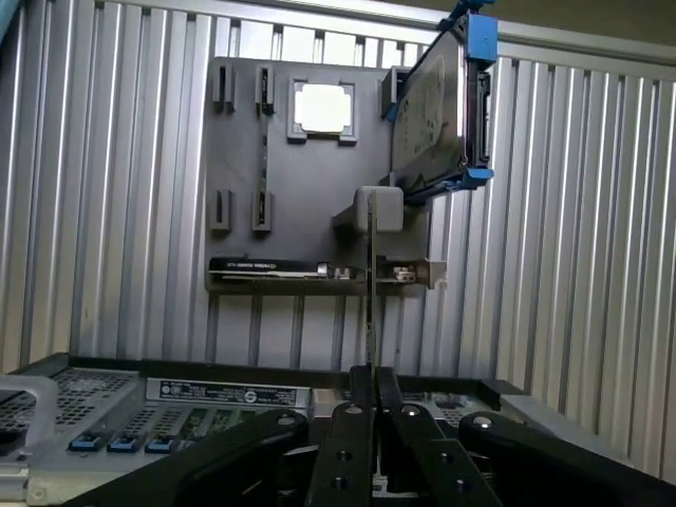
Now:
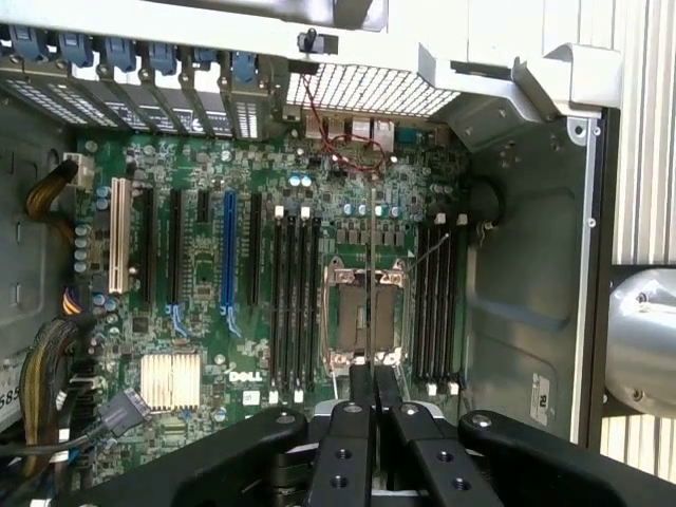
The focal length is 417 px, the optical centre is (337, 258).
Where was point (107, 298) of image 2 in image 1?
out of view
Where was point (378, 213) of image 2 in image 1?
hidden
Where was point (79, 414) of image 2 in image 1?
out of view
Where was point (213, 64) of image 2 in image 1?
hidden
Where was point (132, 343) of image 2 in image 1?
out of view
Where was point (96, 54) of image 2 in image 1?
hidden
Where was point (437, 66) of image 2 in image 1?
hidden
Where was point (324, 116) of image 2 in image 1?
hidden
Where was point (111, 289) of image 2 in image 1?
out of view
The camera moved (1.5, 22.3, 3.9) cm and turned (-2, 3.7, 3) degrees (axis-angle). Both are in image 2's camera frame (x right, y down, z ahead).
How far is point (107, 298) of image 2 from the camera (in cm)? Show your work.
Match in image 1: out of view, so can't triangulate
Estimated depth ~ 31.9 cm
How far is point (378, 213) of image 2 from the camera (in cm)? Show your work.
Match in image 1: hidden, so can't triangulate
Estimated depth ~ 35.4 cm
